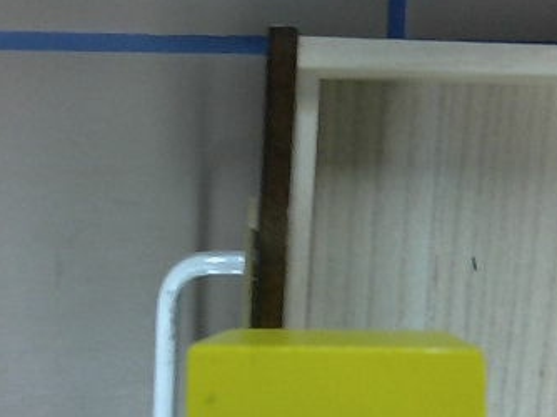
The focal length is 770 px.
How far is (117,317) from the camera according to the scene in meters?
0.425

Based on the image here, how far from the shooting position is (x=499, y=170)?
0.312m

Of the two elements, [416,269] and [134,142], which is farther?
[134,142]

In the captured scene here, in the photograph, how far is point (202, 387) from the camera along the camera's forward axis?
0.137 metres

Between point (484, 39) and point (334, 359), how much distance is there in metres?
0.335

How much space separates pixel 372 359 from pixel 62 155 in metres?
0.312

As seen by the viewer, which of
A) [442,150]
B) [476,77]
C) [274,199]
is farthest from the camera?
[442,150]

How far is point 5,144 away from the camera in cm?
41.1

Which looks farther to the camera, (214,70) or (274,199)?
(214,70)

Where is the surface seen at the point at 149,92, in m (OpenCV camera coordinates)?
(-0.069, -0.062, 0.417)

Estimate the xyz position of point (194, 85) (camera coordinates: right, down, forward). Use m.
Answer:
(-0.045, -0.066, 0.419)

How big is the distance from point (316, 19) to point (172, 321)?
210 millimetres

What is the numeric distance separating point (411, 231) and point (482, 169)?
38 millimetres

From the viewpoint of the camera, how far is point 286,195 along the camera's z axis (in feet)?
0.775

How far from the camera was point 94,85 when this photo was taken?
41.3 cm

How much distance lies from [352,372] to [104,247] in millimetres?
303

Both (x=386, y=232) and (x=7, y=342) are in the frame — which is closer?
(x=386, y=232)

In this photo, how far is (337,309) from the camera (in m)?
0.311

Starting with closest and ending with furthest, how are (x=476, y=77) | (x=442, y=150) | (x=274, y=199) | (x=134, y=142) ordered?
(x=274, y=199) → (x=476, y=77) → (x=442, y=150) → (x=134, y=142)

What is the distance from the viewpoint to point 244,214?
428 millimetres

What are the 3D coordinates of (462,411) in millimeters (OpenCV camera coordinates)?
(33, 36, 136)

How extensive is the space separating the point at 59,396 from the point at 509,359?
0.246 meters

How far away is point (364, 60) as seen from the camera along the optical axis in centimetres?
26.3
